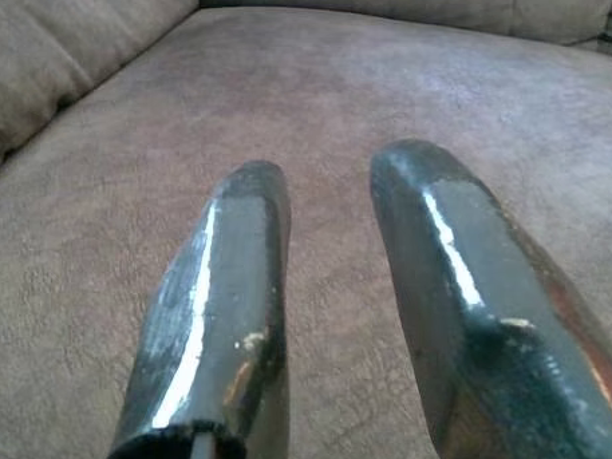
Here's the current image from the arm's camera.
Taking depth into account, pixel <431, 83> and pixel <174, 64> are 0.184 metres apart.
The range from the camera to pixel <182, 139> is 0.293 metres.
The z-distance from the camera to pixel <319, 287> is 0.234 metres.
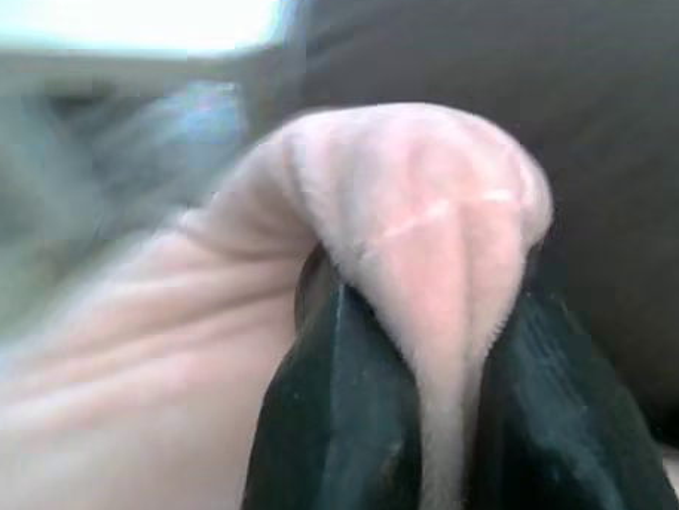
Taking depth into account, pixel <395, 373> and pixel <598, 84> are 0.134 metres apart.
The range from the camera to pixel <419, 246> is 0.066 metres.
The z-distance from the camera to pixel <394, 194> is 0.071 metres.
